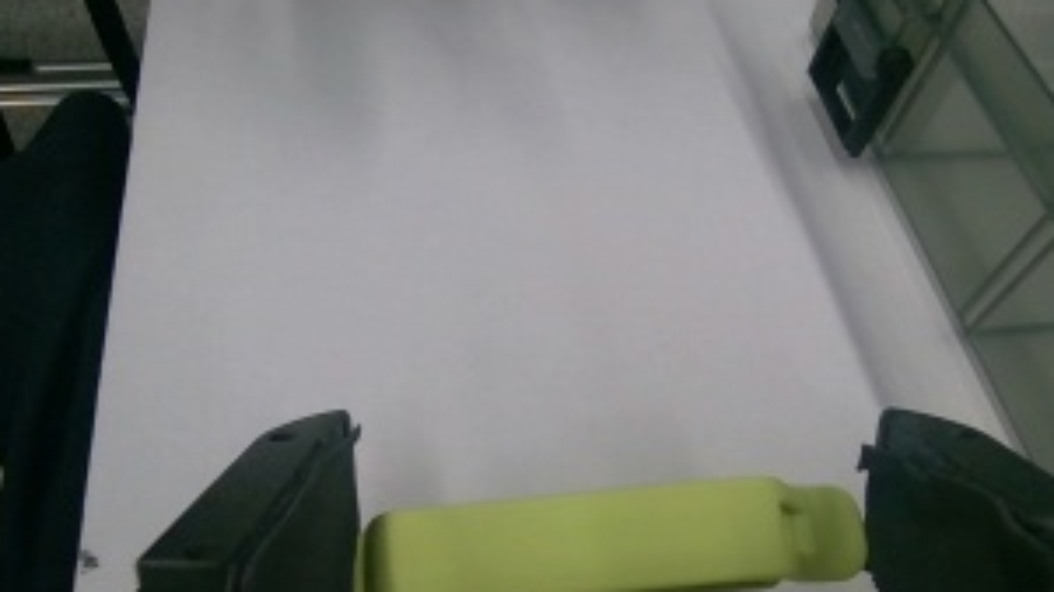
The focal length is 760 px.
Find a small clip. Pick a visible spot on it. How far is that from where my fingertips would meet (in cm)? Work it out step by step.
Where the fingertips would meet: at (608, 454), depth ≈ 11.2 cm
Small clip: at (597, 548), depth ≈ 8.1 cm
Forward = object depth - fingertip depth = 8.1 - 11.2 = -3.1 cm
Right of the fingertips ≈ -0.4 cm
Down from the fingertips ≈ 0.8 cm
Straight-line distance = √(forward² + right² + down²) = √((-3.1)² + (-0.4)² + 0.8²) = 3.2 cm
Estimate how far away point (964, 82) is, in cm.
13.6
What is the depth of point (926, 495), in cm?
8.0
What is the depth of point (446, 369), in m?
0.135
